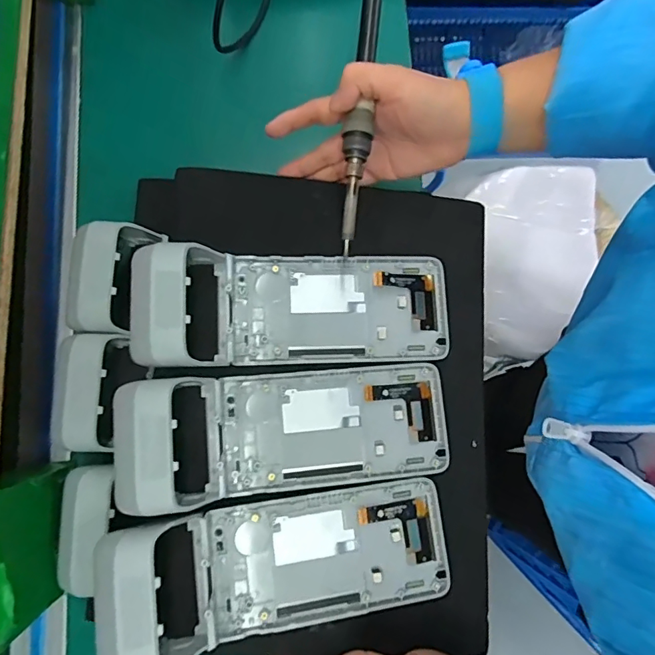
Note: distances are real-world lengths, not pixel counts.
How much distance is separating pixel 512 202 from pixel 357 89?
49.2 centimetres

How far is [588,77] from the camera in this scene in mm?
274

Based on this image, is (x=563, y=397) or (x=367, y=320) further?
(x=367, y=320)

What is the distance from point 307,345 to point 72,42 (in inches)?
13.84

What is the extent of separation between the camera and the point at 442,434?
1.119ft

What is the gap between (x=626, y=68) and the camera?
0.267 meters

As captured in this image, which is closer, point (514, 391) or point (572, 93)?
point (572, 93)

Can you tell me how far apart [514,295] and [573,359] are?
0.446 m

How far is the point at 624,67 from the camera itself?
267 mm

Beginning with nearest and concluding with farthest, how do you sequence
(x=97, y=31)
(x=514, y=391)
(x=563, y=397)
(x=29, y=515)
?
(x=563, y=397) < (x=29, y=515) < (x=97, y=31) < (x=514, y=391)

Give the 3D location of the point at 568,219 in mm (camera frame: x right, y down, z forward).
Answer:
(365, -163, 700)

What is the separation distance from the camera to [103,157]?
1.334ft

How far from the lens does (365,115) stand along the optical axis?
305mm

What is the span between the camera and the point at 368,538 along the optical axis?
321 millimetres

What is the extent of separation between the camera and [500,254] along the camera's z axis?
0.697 m

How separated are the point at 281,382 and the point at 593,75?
27.4 cm

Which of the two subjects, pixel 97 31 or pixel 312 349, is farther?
pixel 97 31

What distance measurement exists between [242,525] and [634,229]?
0.305 m

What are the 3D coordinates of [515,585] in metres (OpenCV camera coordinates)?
(0.443, 0.608, 1.088)

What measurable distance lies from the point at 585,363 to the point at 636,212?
0.096 metres

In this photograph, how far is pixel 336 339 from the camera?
0.344 m

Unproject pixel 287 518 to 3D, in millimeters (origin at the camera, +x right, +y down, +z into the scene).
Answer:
(-27, 131, 315)

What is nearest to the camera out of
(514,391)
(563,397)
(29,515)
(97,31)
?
(563,397)
